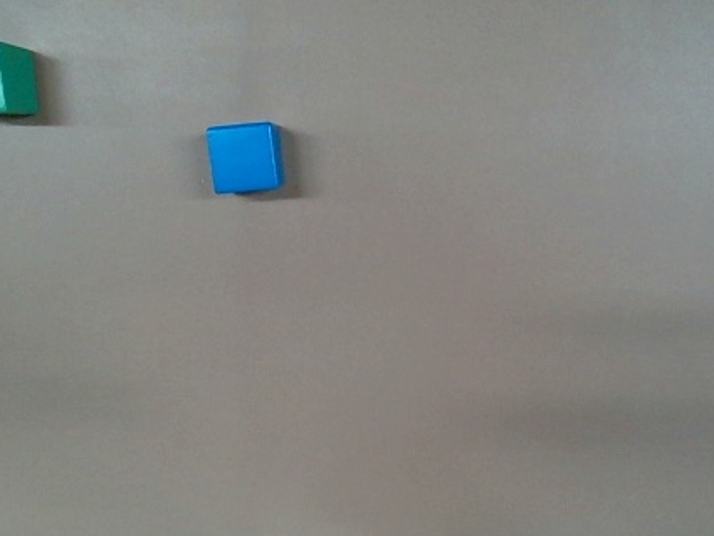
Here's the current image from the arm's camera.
To slide the blue block at (246, 152) away from the centre of the photo, which side of it should you push on, right or left?
Answer: right
Would the centre of the photo get closer to the blue block at (246, 152) if the blue block at (246, 152) were nudged slightly rightward?
Answer: yes
